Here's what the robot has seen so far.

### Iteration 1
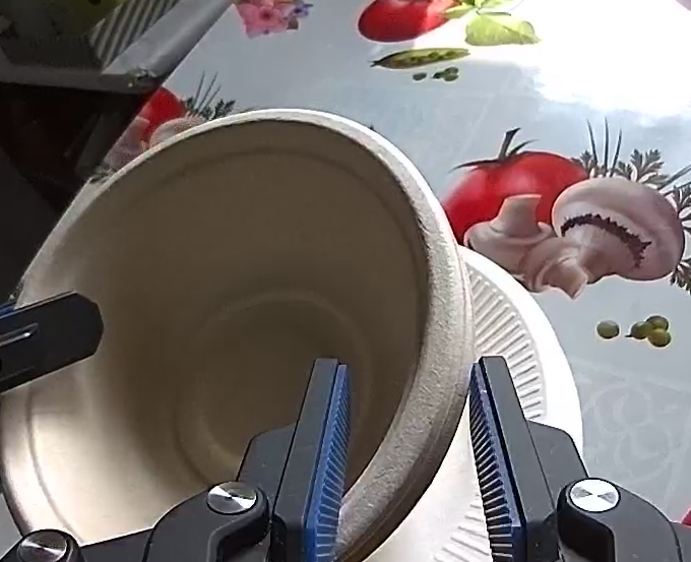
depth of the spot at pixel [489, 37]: 31.8 cm
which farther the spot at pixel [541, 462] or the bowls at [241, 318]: the bowls at [241, 318]

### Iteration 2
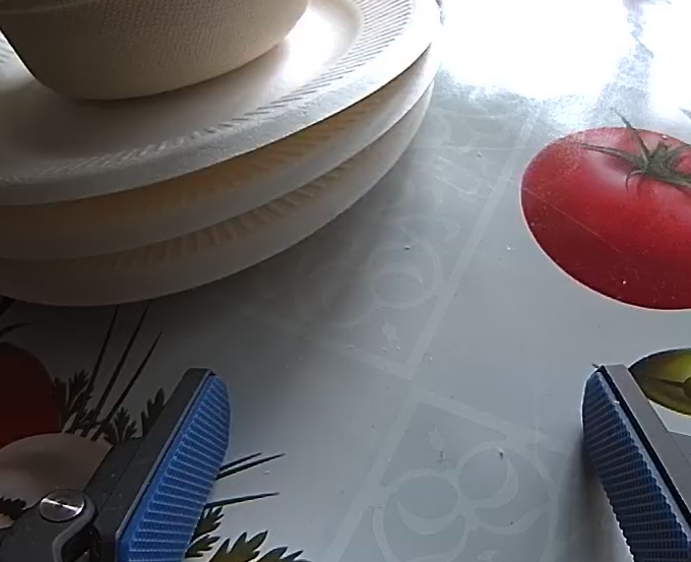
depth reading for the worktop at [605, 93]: 18.2 cm
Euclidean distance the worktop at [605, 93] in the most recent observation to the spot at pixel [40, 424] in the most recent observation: 18.8 cm
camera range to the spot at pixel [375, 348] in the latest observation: 13.4 cm
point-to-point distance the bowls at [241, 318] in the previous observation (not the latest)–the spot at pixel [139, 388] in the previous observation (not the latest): 3.9 cm
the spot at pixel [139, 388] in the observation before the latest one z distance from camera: 18.2 cm
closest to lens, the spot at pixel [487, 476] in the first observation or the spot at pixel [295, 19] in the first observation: the spot at pixel [487, 476] in the first observation
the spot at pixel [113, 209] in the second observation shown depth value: 12.1 cm
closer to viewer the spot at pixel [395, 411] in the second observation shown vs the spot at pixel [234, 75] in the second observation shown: the spot at pixel [395, 411] in the second observation shown
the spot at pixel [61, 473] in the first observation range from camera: 15.0 cm
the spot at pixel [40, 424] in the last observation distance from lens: 12.8 cm
